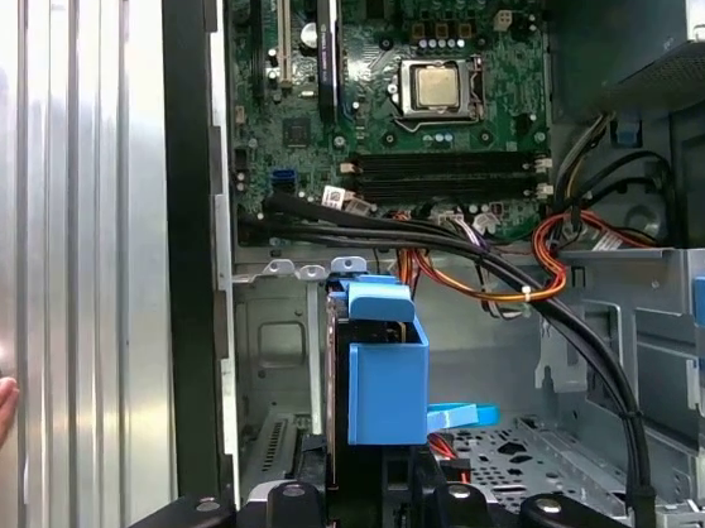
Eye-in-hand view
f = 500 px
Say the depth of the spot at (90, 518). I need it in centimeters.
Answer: 39.1cm
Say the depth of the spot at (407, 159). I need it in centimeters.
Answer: 38.1cm
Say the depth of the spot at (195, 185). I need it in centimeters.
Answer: 22.1cm
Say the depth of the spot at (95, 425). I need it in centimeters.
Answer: 38.9cm
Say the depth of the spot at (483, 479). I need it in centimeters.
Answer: 31.2cm
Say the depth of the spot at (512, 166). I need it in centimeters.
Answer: 38.6cm
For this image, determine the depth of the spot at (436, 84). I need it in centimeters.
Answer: 38.3cm
